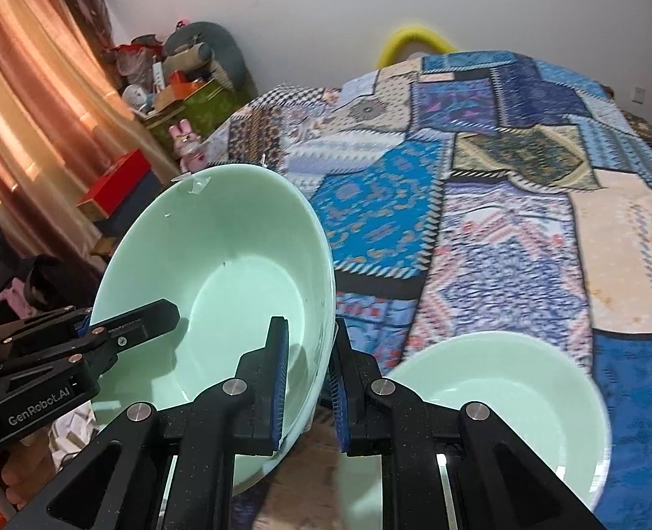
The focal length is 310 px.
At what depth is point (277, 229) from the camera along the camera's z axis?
13.7cm

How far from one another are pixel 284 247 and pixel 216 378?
0.075m

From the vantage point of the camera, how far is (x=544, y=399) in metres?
0.167

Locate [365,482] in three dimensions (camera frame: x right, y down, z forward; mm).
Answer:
(29, 144, 168)

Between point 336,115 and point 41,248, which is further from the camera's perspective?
point 41,248

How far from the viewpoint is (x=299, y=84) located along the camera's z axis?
147.8 cm

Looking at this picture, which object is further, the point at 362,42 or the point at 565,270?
the point at 362,42

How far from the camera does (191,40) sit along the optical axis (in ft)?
3.982

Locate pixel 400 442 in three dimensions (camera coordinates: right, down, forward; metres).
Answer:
(0.017, 0.039, 0.059)

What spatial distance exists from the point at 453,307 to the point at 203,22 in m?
1.788

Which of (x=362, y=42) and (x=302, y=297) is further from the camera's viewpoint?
(x=362, y=42)

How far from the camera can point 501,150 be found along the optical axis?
38.6cm

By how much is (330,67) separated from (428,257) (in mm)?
1444

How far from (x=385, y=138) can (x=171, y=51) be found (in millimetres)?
1561

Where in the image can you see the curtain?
[1,86]

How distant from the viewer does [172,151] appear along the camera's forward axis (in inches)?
57.92

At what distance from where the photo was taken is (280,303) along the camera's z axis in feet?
0.479

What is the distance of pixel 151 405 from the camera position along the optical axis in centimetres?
6.6
